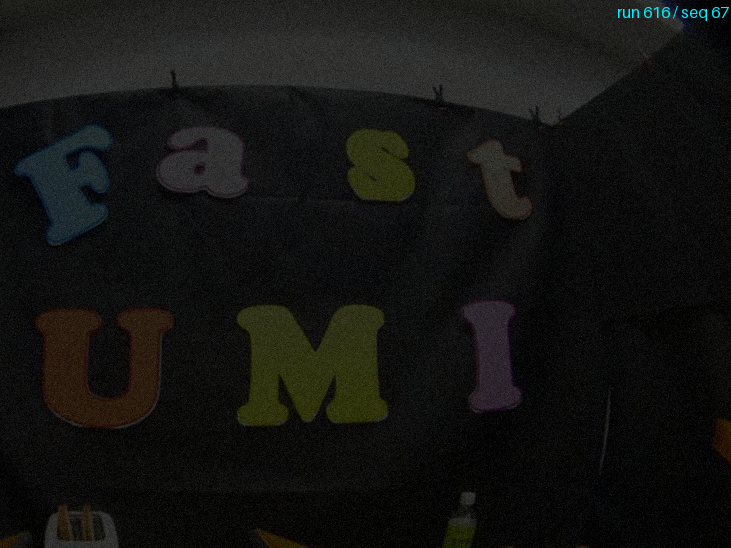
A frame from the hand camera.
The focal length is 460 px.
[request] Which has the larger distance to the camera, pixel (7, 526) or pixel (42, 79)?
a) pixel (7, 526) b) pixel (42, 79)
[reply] b
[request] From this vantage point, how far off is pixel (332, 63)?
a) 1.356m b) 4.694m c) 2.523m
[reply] a
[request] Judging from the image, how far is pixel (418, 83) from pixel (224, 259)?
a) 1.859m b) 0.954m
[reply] b
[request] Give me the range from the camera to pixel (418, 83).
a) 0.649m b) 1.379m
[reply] b
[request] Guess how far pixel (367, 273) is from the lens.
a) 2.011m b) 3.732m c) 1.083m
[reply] c
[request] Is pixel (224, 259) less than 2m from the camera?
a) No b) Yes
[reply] b
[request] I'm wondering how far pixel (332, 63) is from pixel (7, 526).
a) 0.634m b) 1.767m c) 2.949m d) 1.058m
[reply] b
